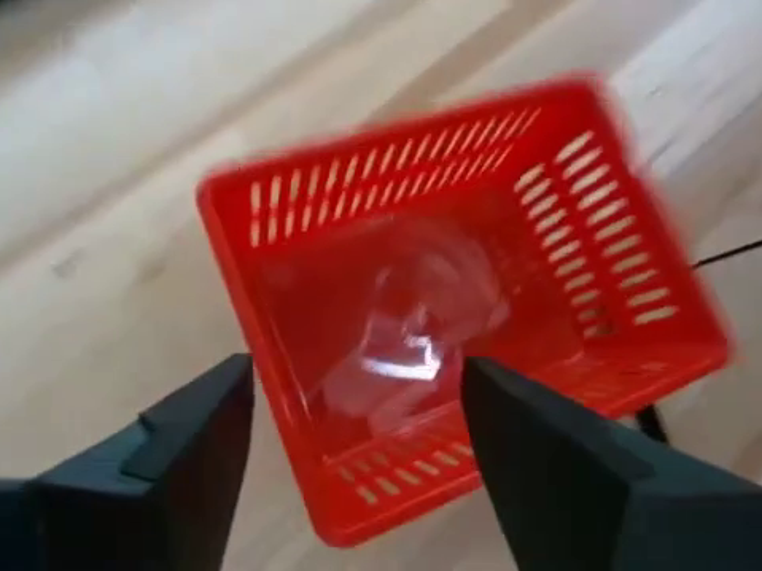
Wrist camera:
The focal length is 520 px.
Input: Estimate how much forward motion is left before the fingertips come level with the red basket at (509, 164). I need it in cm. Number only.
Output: 13.6
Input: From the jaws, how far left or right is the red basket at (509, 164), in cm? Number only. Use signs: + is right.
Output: 7.3
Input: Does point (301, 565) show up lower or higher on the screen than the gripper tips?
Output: lower
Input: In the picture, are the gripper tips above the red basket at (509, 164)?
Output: no
